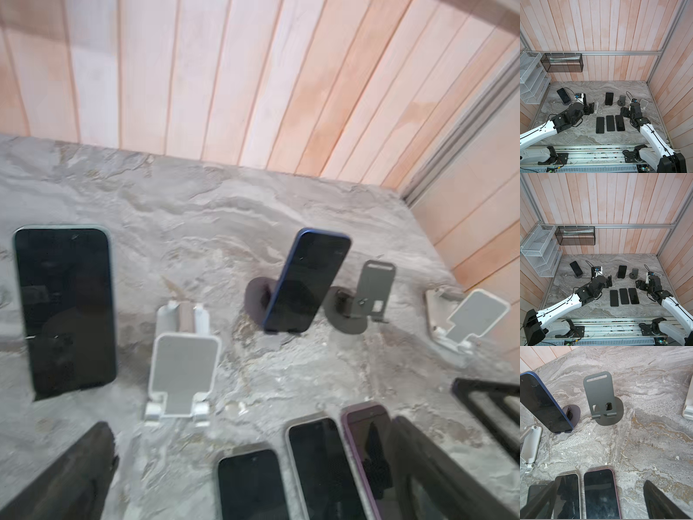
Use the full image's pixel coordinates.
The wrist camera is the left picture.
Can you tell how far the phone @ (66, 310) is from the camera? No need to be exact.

251 mm

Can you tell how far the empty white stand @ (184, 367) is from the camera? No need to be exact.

292 mm

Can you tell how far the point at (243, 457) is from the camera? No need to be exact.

304 mm

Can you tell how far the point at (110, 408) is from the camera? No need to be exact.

297 mm

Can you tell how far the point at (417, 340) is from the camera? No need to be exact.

504 mm

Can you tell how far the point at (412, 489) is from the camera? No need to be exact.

80 mm

